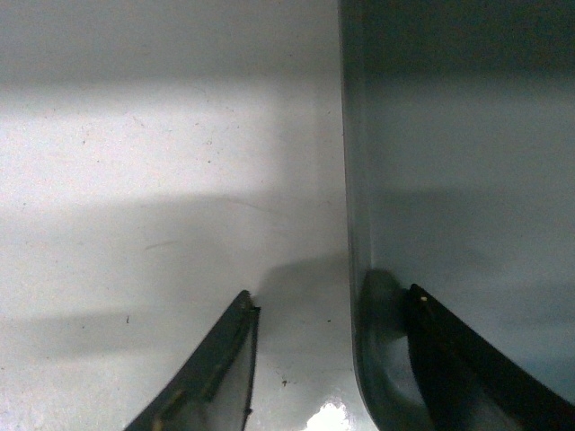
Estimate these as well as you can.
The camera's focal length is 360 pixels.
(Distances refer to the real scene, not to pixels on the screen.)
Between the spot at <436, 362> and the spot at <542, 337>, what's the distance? 46 mm
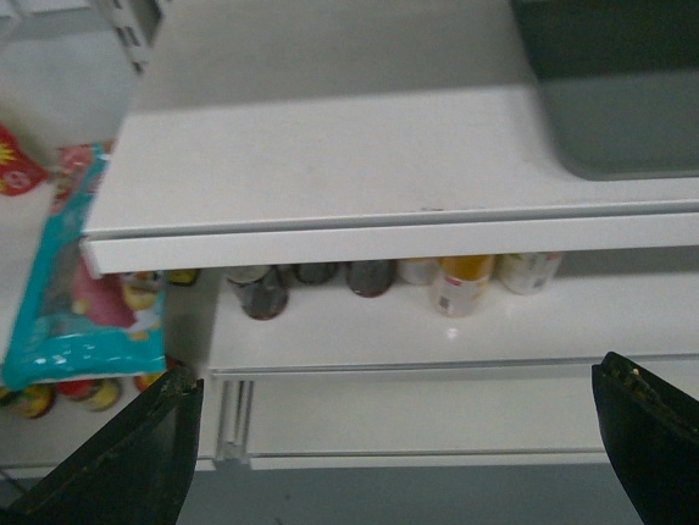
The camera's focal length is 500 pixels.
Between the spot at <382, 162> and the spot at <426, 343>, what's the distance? 301 mm
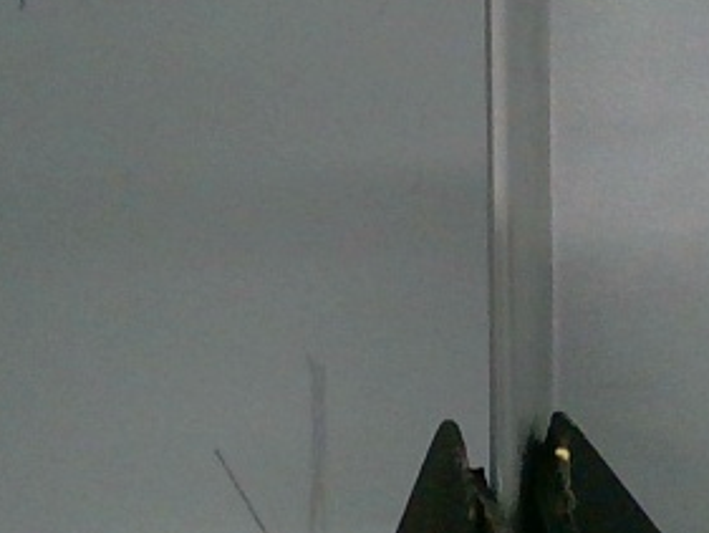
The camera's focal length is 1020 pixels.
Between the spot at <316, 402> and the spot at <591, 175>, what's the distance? 846 mm
